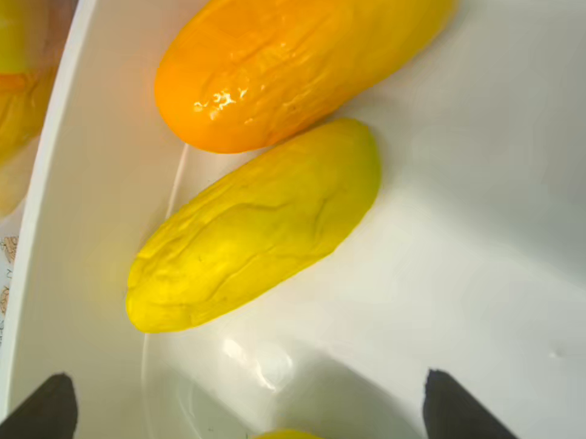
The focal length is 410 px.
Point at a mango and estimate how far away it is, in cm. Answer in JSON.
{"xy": [283, 209], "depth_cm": 14.8}
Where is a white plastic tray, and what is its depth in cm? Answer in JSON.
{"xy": [583, 252], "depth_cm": 14.1}
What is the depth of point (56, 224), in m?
0.15
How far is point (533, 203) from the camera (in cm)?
14.7
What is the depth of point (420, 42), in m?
0.14
